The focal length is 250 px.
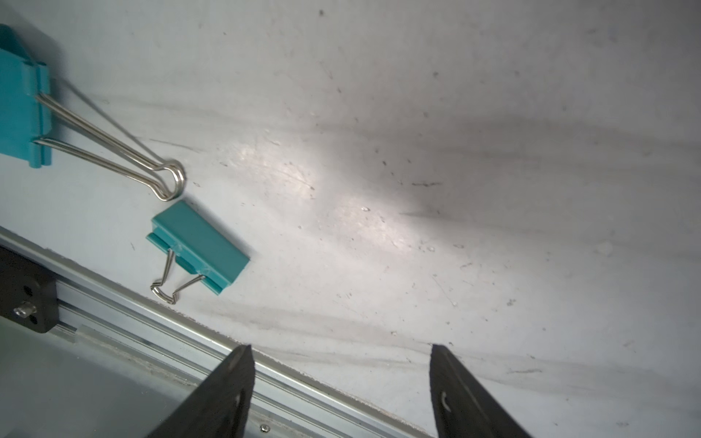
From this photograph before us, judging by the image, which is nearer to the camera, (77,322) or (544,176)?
(544,176)

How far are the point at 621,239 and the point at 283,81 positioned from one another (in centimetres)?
16.7

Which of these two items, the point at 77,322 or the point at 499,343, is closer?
the point at 499,343

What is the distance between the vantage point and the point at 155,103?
11.6 cm

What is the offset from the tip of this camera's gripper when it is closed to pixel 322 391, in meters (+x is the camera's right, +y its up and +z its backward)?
(-0.017, -0.081, -0.106)

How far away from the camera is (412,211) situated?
121 mm

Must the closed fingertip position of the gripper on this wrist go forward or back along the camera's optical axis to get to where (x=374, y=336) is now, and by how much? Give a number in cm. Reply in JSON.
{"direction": "forward", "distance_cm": 6.8}

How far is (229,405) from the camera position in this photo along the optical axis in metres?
0.075

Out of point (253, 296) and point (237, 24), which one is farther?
point (253, 296)

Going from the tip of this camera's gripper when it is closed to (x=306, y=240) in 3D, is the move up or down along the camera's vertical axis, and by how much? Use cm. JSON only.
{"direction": "up", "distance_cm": 4.0}

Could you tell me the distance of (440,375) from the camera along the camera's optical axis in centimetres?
8.6

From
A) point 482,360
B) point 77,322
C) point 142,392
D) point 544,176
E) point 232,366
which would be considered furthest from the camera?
point 142,392

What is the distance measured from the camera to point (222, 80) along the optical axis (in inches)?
4.22

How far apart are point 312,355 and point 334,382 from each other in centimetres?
3.2

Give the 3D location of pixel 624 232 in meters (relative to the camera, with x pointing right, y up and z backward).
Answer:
(0.129, -0.006, -0.111)

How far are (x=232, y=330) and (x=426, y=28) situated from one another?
0.203 meters

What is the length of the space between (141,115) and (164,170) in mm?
26

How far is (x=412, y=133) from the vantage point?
10.6cm

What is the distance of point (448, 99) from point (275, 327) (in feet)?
0.541

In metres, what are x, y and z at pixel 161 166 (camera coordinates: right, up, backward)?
(-0.093, 0.025, -0.126)

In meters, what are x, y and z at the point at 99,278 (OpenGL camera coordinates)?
(-0.179, -0.041, -0.180)

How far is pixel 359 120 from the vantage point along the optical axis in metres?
0.107

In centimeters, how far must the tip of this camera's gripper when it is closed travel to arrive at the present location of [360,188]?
7.0

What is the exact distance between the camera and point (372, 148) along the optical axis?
0.364 feet

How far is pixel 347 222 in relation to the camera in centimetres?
12.9

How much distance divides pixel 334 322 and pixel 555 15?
170mm

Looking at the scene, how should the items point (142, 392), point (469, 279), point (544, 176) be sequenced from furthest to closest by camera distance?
point (142, 392), point (469, 279), point (544, 176)
